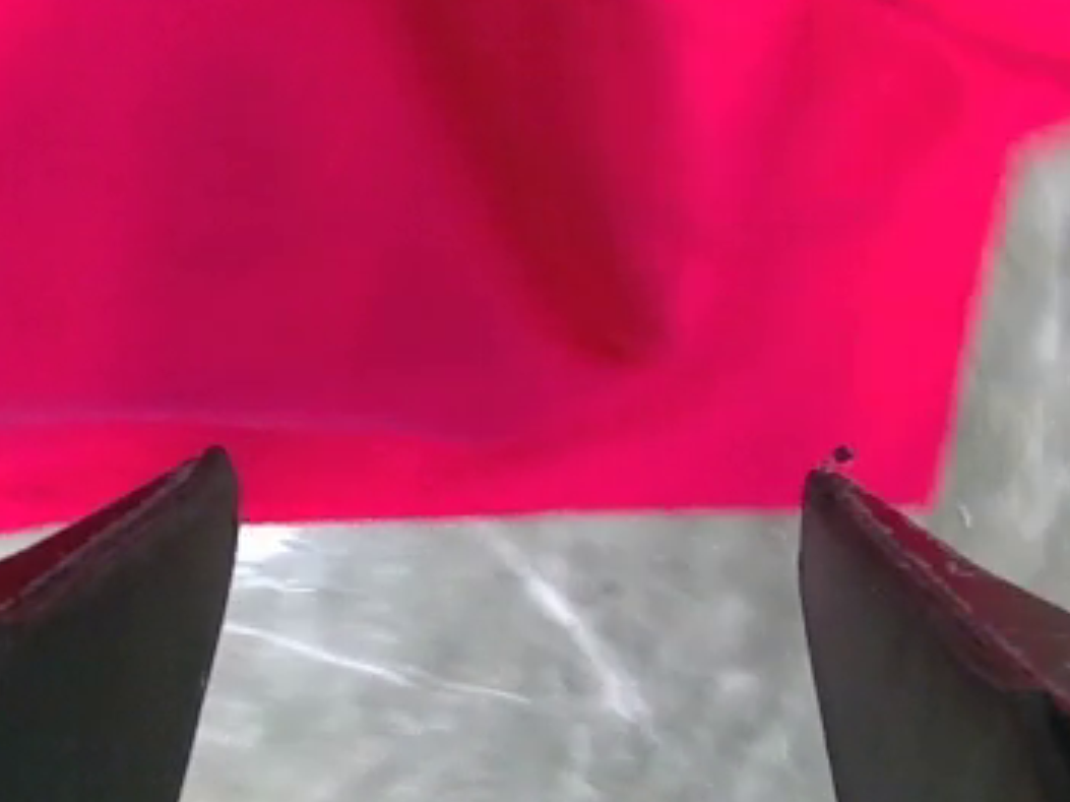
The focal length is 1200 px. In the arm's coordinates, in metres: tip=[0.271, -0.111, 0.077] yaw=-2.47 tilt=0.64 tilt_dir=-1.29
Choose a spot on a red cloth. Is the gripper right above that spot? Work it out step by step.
Red cloth: pixel (318, 41)
Spot straight below the gripper: (440, 362)
Gap right in the picture ≈ -0.017 m
Gap up in the picture ≈ 0.052 m
Picture right, in the arm's axes = (cos(yaw), sin(yaw)) = (cos(-2.47), sin(-2.47)) = (-0.783, -0.622)
Picture up, in the arm's axes = (-sin(yaw), cos(yaw)) = (0.622, -0.783)
Move = gap right × picture right + gap up × picture up = -0.017 × (-0.783, -0.622) + 0.052 × (0.622, -0.783) = (0.046, -0.030) m
Target = tip + move = (0.271, -0.111) + (0.046, -0.030) = (0.317, -0.141) m
Distance to move = √(0.046² + (-0.030)²) = 0.055 m
Lined up (within 0.02 m)? 0.055 ≥ 0.02, so no
